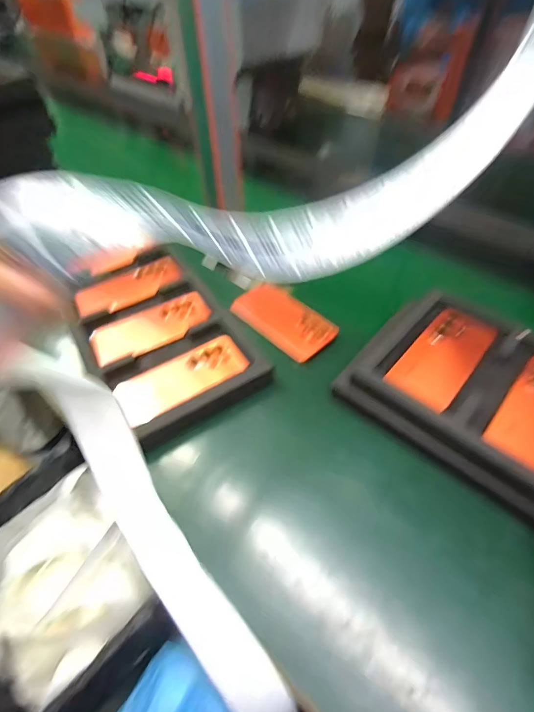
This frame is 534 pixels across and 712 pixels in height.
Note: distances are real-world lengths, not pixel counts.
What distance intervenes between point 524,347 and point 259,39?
116.2 centimetres

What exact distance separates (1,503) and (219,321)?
1.473 ft

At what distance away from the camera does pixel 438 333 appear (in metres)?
0.49

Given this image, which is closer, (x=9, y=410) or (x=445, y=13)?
(x=9, y=410)

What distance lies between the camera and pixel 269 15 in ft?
3.40

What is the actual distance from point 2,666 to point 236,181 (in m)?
0.75

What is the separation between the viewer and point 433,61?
3.813 ft

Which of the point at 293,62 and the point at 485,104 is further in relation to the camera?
the point at 293,62

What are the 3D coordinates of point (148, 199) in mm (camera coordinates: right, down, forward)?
(-67, -89, 207)

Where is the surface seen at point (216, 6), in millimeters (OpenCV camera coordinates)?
(-56, -398, 416)

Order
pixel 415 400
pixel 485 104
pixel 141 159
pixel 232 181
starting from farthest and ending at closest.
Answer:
pixel 141 159 > pixel 232 181 > pixel 415 400 > pixel 485 104

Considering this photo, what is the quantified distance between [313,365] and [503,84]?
1.141 ft

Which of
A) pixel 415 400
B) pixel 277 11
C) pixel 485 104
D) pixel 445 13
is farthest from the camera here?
pixel 445 13

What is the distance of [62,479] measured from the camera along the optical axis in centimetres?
61.5

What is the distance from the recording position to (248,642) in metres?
0.31

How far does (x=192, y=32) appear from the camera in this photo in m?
0.42

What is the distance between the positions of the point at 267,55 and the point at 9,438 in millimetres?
1446

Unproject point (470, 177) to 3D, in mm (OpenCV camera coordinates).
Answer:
(163, -143, 285)

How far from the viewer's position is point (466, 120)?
289mm

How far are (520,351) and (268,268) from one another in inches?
14.73

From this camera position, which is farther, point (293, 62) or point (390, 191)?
point (293, 62)

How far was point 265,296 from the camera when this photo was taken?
1.941 feet

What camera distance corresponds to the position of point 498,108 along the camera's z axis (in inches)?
10.75
